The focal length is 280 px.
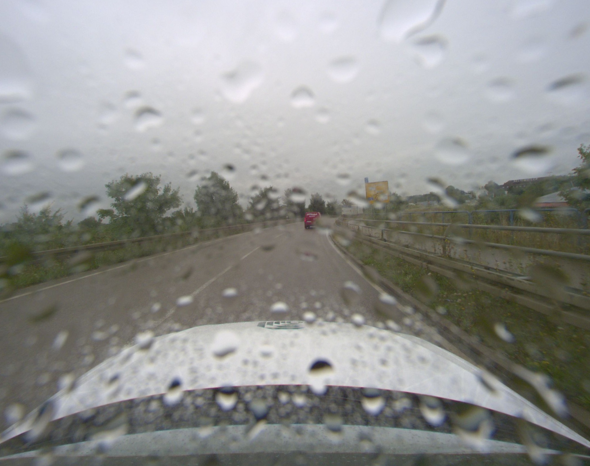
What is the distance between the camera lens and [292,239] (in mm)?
18567

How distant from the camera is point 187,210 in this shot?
28.8m

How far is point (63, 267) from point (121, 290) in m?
2.99

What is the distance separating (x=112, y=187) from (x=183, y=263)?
1207 cm

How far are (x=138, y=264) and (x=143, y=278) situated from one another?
234cm

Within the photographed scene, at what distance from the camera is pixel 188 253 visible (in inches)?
456

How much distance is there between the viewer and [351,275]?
7258mm

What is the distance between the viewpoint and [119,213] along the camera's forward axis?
17.6 meters

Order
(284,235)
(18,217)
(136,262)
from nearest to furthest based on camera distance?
(136,262) < (18,217) < (284,235)

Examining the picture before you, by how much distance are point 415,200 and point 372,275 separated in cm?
4375

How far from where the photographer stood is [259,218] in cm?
4666

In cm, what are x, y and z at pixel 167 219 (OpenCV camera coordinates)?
(-857, -91, 1814)

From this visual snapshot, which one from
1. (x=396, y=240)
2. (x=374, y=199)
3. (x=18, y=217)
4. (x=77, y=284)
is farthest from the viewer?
(x=374, y=199)

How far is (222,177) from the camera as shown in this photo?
105ft

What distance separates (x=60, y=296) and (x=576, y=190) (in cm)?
1871

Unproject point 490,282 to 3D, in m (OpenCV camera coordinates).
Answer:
(2.52, 0.62, 3.85)

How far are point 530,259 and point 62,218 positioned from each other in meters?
19.1

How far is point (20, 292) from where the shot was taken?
5.61m

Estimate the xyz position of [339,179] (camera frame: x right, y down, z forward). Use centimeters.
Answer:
(763, -945, 4918)

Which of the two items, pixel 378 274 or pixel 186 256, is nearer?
pixel 378 274

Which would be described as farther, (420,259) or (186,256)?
(186,256)

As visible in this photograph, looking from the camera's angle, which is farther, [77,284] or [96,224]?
[96,224]

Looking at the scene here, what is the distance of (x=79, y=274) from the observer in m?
7.61
